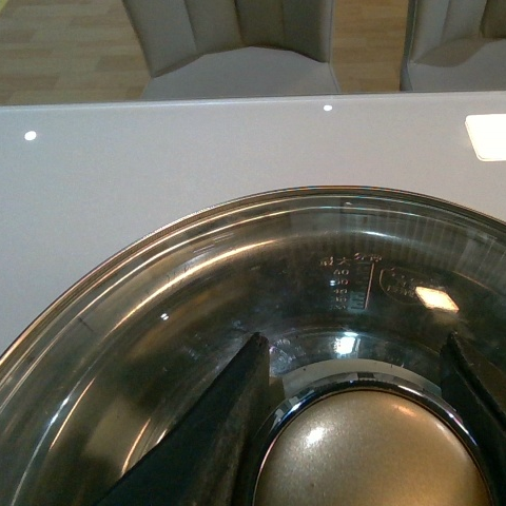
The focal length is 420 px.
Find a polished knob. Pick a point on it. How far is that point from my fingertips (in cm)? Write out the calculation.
Where the fingertips would meet: at (352, 347), depth ~ 10.2 cm
Polished knob: at (364, 454), depth ~ 7.4 cm
Forward = object depth - fingertip depth = 7.4 - 10.2 = -2.8 cm
Right of the fingertips ~ 0.0 cm
Down from the fingertips ~ 1.3 cm
Straight-line distance = sqrt(forward**2 + right**2 + down**2) = sqrt((-2.8)**2 + 0.0**2 + 1.3**2) = 3.1 cm
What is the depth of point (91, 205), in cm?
38.5
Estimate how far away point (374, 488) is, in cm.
7.0
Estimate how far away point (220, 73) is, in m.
1.023
